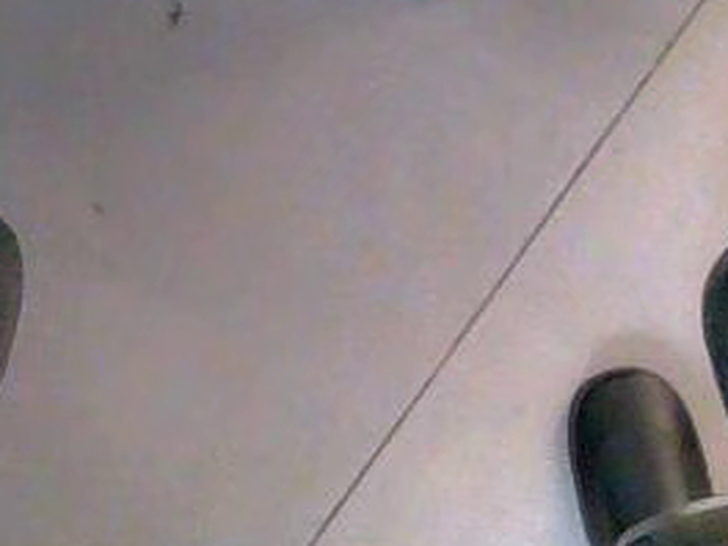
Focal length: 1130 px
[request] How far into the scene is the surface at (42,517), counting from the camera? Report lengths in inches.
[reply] Roughly 26.9 inches.
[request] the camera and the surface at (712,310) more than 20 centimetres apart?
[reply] Nope
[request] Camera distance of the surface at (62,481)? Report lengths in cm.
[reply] About 68.1 centimetres.
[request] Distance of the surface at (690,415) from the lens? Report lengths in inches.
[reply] It's 24.9 inches away.
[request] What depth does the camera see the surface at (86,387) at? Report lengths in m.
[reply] 0.677 metres or so.
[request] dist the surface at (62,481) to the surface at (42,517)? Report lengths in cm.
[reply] I get 2.6 centimetres.
